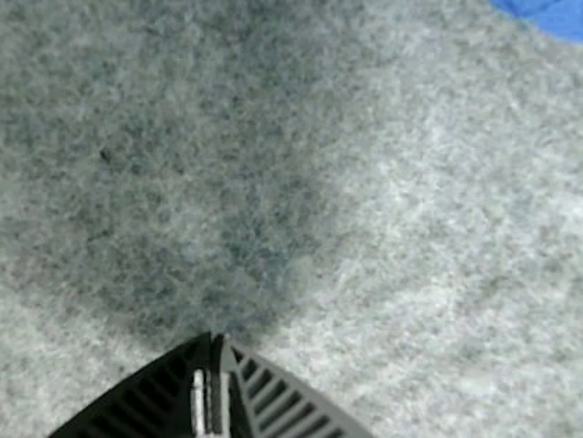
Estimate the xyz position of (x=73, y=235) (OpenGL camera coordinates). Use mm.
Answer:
(-40, -3, -115)

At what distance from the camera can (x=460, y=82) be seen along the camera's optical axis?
0.399 ft

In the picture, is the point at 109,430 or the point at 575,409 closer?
the point at 109,430

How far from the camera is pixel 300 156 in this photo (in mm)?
119

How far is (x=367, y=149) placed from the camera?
12.1 cm

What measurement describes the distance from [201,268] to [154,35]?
1.69 inches

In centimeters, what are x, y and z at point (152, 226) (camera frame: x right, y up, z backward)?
(-2.6, -0.1, -11.7)

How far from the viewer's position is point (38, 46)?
0.356 feet

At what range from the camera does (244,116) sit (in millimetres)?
116

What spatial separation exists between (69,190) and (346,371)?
6.5 centimetres

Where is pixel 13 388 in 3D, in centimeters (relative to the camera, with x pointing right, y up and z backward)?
(-5.4, -3.3, -11.7)

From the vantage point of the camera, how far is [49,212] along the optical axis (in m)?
0.113

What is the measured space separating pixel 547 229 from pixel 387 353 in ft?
0.130

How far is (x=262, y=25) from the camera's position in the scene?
0.114 metres

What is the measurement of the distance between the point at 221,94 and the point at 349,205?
0.032m

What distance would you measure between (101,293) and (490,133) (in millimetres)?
79

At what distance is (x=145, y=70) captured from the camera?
0.112 metres

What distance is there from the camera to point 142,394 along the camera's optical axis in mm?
104

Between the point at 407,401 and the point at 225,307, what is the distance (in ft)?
0.142
